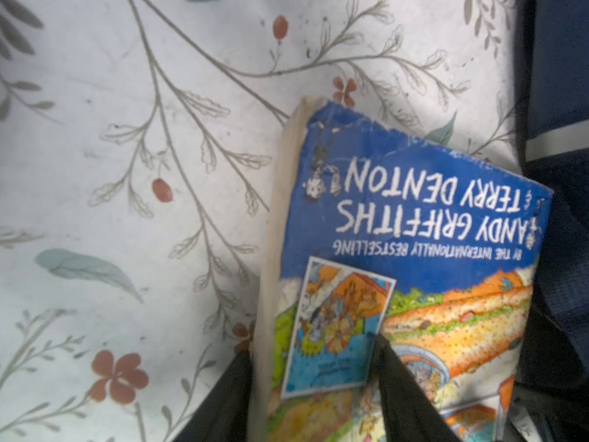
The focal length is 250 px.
Operator: depth of the point at (x=300, y=62)
Give it in centimeters. Reply in plain English.
Robot: About 9.7 cm from the camera.
Operator: In this image, which is closer: the point at (x=405, y=425) or the point at (x=83, y=88)? Reply in plain English.
Robot: The point at (x=405, y=425) sits closer.
Operator: How far is the point at (x=372, y=145) from where the picture was taken (centimeters)? Reply in plain English.
Robot: It's 7.3 cm away.
Operator: Find the depth of the point at (x=277, y=14). Give it in centimeters. Reply in plain English.
Robot: The depth is 9.3 cm.
